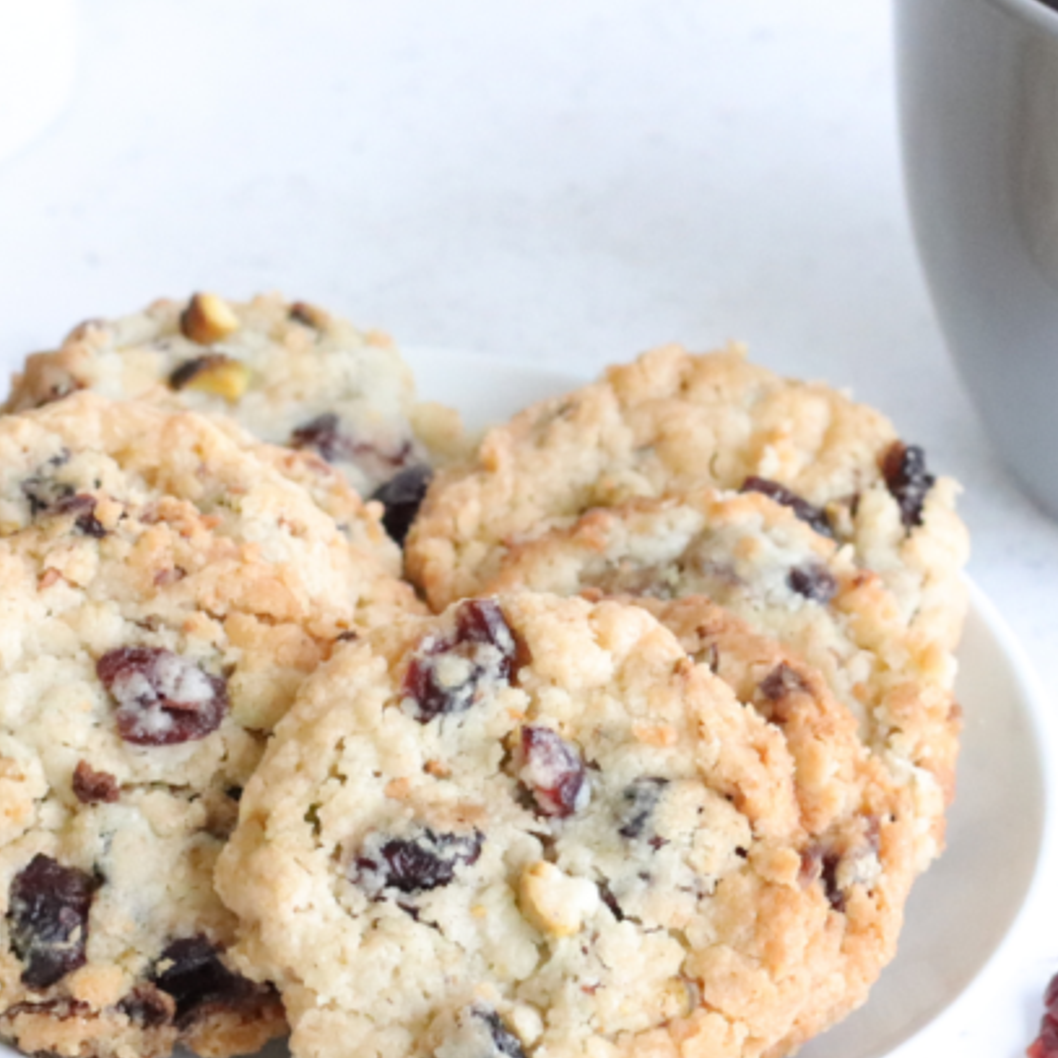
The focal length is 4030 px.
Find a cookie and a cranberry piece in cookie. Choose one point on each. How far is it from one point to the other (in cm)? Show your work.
Cookie: pixel (534, 879), depth ≈ 44.8 cm
Cranberry piece in cookie: pixel (50, 918), depth ≈ 45.5 cm
Gap across the image ≈ 5.5 cm
Depth gap = 45.5 - 44.8 = 0.7 cm
Distance = √(gap across the image² + depth gap²) = √(5.5² + 0.7²) = 5.5 cm
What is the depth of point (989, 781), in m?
0.494
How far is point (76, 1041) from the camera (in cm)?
45.2
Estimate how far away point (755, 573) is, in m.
0.485
